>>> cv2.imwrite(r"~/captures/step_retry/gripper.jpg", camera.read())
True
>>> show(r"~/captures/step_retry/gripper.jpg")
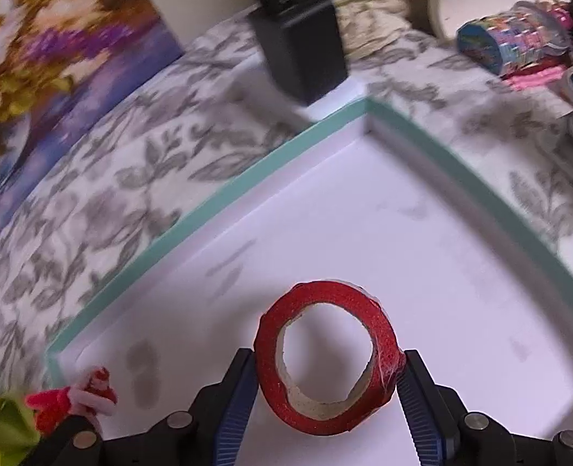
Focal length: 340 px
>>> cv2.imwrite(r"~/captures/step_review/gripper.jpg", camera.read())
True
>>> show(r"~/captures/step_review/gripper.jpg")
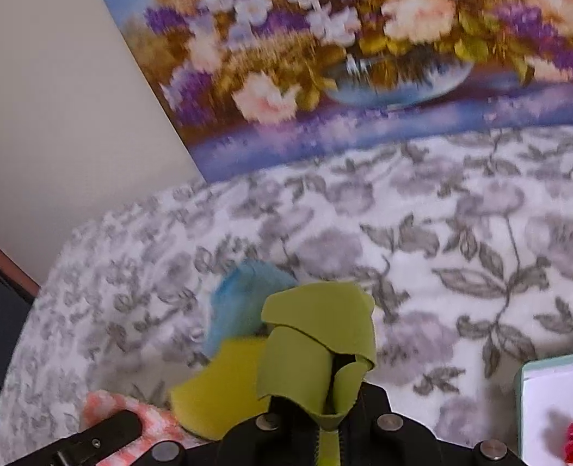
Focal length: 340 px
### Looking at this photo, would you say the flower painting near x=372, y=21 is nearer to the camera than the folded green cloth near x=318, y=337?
no

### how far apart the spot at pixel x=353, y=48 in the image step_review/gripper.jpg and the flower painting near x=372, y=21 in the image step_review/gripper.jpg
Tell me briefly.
About 3.8 centimeters apart.

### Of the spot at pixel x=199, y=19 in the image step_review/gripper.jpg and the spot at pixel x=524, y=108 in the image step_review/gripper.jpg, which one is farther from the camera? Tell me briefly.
It's the spot at pixel x=199, y=19 in the image step_review/gripper.jpg.

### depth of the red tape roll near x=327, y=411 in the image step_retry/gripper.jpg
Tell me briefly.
It's 11.1 centimeters away.

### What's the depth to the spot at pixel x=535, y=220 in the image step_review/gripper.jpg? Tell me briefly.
Maybe 22.7 centimeters.

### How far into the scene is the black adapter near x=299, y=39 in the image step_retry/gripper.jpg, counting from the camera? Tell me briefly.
It's roughly 16.1 centimeters from the lens.

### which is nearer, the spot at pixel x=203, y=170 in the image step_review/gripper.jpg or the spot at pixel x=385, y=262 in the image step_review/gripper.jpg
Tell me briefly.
The spot at pixel x=385, y=262 in the image step_review/gripper.jpg is closer.

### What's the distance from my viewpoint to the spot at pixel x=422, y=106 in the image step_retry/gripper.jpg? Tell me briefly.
Somewhere near 21.5 centimeters.

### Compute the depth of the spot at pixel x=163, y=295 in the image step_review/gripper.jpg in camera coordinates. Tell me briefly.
Somewhere near 38.4 centimeters.

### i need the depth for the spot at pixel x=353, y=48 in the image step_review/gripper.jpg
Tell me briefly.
It's 31.6 centimeters away.

